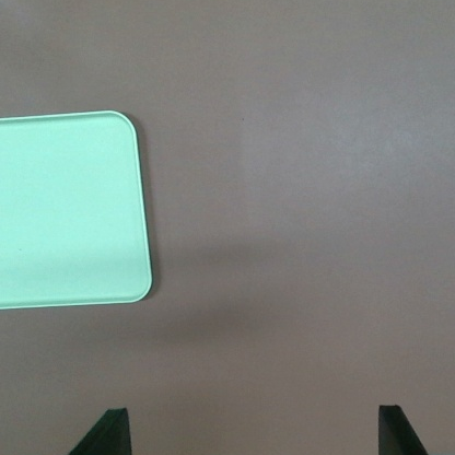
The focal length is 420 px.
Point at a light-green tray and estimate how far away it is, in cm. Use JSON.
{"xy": [37, 223], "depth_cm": 59.8}
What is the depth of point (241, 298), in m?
0.610
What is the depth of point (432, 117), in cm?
56.2
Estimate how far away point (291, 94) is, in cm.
56.3
